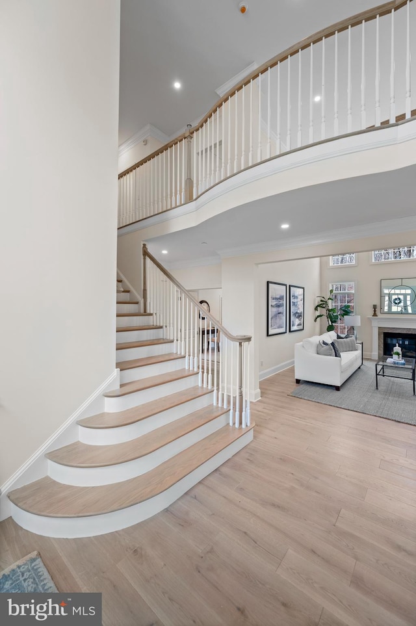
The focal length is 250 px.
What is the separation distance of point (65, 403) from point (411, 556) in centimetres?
267

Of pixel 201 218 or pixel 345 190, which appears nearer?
pixel 345 190

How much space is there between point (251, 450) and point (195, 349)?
53.2 inches

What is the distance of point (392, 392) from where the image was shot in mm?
4609

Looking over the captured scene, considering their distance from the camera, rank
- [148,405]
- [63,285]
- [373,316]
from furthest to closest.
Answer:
[373,316] > [148,405] > [63,285]

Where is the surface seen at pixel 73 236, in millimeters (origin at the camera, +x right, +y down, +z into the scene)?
(-1198, -676, 2256)

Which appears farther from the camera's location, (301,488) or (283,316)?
(283,316)

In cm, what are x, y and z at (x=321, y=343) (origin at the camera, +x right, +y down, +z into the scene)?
(235, 63, 526)

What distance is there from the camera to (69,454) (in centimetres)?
204

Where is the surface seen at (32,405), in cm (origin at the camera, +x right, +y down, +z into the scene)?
(-139, 73, 200)

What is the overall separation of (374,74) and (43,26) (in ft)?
14.5

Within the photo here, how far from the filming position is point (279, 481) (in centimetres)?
228

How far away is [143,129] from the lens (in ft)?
17.8

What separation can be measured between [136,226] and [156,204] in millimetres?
563

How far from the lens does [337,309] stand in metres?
7.99

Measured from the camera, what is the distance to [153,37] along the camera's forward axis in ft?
11.6

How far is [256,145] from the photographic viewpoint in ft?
12.6

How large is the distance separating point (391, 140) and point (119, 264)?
4122mm

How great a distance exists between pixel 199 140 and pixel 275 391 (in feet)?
13.9

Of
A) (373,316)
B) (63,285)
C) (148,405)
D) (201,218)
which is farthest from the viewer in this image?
(373,316)

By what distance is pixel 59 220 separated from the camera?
2.17m

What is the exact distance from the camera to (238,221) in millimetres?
3123

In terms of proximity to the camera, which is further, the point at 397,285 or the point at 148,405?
the point at 397,285
